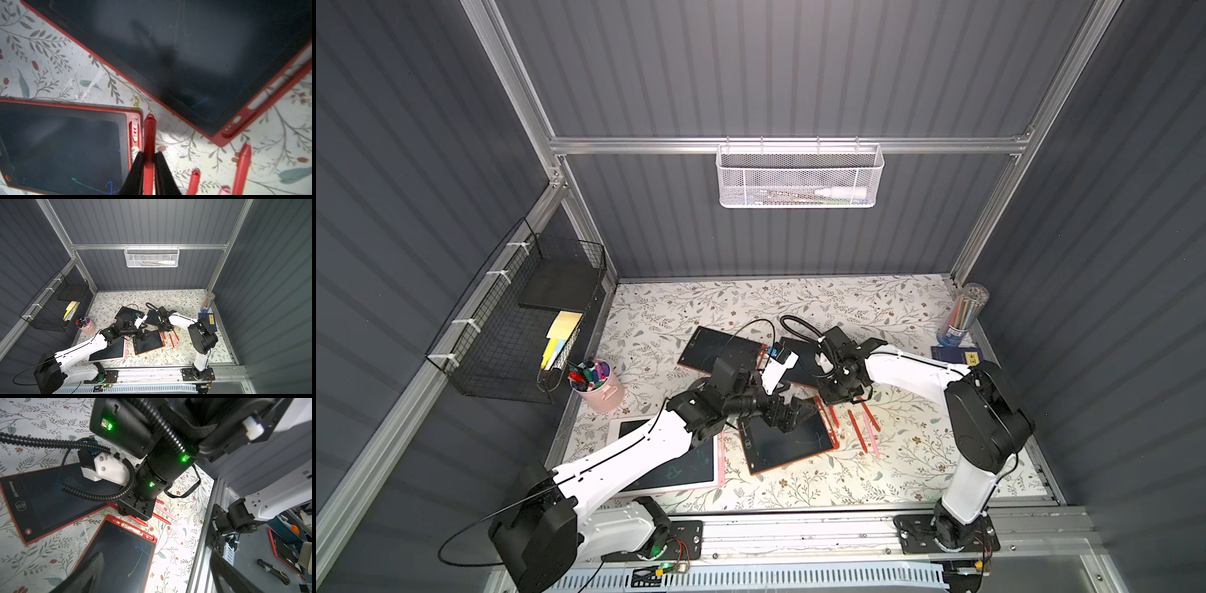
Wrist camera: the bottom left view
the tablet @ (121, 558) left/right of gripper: left
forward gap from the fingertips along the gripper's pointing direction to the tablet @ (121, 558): 9.2 cm
